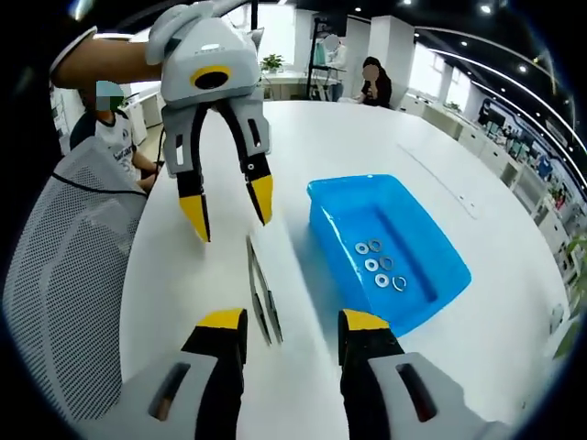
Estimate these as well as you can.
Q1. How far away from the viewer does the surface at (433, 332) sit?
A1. Around 5.4 inches.

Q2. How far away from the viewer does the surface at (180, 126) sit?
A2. Around 5.1 inches.

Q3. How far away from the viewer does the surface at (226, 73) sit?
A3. Around 3.8 inches.

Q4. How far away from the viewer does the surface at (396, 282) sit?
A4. Around 7.0 inches.

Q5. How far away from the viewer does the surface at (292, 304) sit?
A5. Around 6.5 inches.

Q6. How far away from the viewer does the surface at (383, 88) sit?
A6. Around 61.9 inches.

